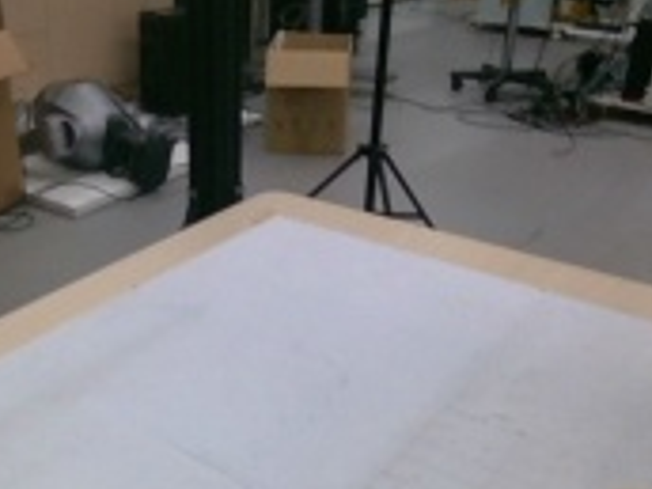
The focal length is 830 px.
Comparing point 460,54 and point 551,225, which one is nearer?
point 551,225

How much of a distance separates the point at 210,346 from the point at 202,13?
108.6 centimetres

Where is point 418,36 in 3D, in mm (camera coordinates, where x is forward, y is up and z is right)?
(5081, 1233, 527)

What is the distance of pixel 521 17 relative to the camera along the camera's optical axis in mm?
4593

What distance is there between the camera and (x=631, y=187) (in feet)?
9.49

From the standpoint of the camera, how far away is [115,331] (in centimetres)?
57.3

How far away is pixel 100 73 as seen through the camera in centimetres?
336.9

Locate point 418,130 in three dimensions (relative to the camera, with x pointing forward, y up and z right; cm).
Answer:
(343.1, 45.4, 35.8)

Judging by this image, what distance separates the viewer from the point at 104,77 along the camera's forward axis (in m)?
3.40

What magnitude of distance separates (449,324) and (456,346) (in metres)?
0.03

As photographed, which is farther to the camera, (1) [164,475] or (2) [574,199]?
(2) [574,199]

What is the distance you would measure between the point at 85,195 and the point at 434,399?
2130 millimetres

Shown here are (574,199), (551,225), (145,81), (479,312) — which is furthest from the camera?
(145,81)

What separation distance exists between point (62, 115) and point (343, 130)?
3.310 feet

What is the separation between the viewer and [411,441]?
18.99 inches

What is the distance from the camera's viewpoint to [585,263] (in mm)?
2315

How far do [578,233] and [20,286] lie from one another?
1.58 m

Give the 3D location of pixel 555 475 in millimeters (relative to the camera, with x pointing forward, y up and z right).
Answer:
(465, -127, 124)

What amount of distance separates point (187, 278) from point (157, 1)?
319.7cm

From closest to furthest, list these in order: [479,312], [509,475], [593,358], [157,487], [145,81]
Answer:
[157,487]
[509,475]
[593,358]
[479,312]
[145,81]

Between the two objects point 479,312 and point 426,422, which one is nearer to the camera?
point 426,422

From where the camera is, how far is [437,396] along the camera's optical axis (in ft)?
1.74

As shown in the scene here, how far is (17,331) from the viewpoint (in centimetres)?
57.0
